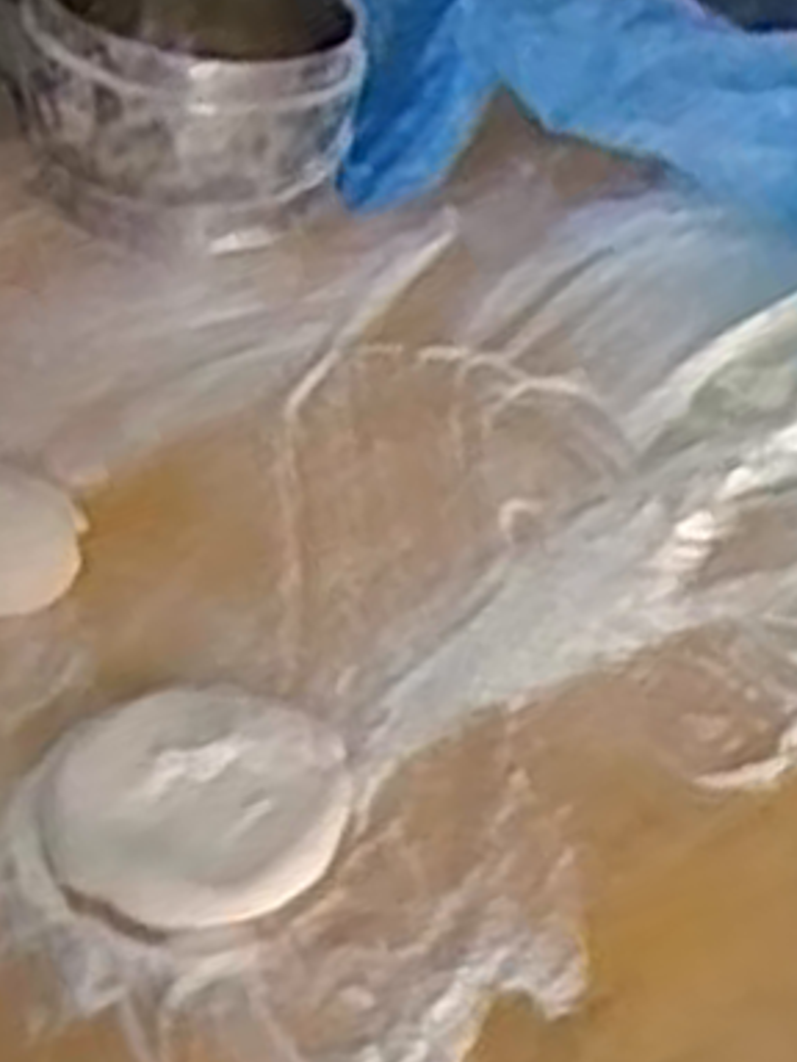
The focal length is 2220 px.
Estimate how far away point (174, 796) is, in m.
0.743
